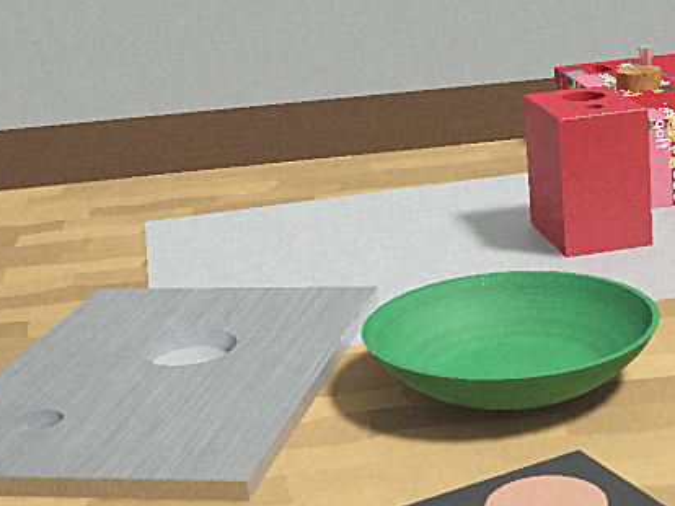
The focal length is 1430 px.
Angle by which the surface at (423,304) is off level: 56°
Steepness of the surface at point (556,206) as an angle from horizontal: 90°
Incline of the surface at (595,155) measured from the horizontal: 90°
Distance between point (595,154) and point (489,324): 0.140 m
